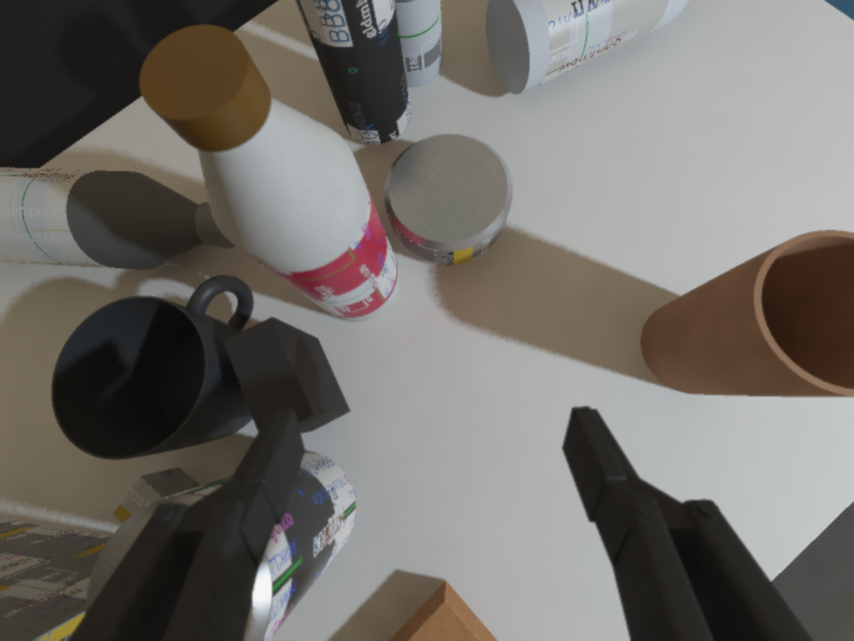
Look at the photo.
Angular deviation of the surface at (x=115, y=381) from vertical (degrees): 2 deg
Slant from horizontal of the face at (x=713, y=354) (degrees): 88 deg
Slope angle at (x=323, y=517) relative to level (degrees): 90 deg
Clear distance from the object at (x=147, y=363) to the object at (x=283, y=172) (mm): 32 mm
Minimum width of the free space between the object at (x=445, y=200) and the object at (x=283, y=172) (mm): 9 mm
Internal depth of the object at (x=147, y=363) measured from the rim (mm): 69 mm
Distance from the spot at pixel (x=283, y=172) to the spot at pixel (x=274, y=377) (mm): 106 mm
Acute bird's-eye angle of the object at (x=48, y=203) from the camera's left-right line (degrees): 4 deg
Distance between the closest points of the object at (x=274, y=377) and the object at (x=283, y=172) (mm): 19 mm
